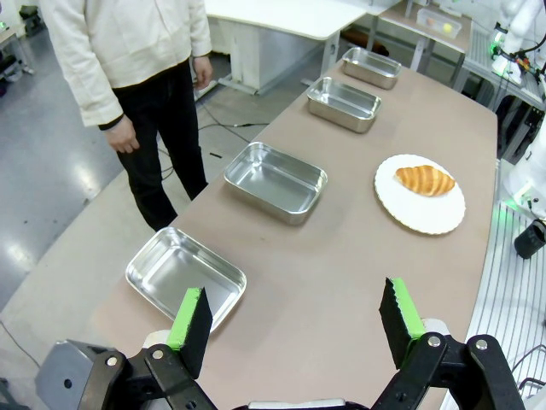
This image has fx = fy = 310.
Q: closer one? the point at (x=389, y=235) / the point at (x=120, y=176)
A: The point at (x=389, y=235)
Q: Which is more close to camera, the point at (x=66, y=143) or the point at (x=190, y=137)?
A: The point at (x=190, y=137)
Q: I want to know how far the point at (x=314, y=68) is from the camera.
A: 2.62 metres
